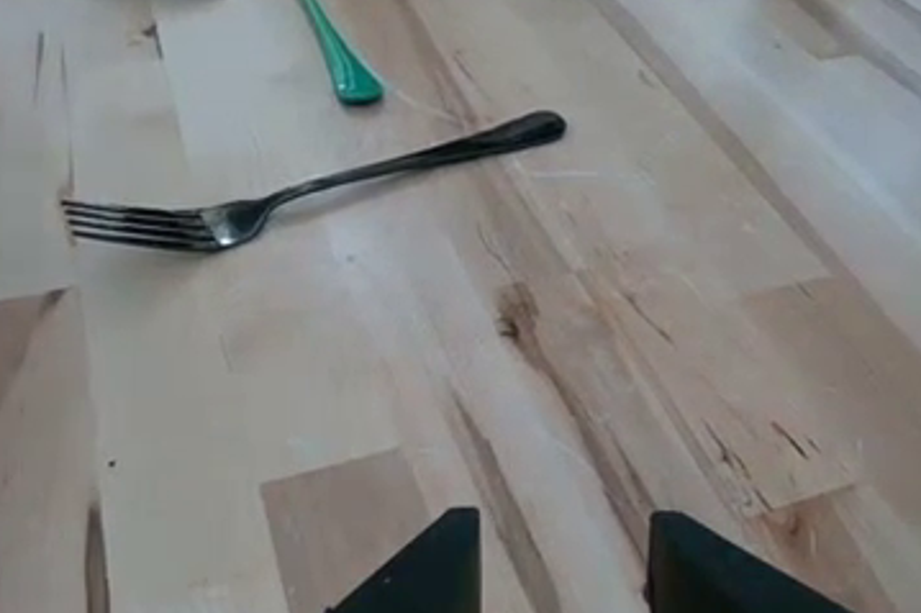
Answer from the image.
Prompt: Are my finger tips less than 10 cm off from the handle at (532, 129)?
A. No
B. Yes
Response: A. No

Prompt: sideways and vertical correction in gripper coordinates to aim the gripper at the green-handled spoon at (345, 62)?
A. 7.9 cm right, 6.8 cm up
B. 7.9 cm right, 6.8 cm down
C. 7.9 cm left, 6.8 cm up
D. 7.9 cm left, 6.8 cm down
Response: C. 7.9 cm left, 6.8 cm up

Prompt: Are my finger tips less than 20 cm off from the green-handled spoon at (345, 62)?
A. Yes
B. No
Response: B. No

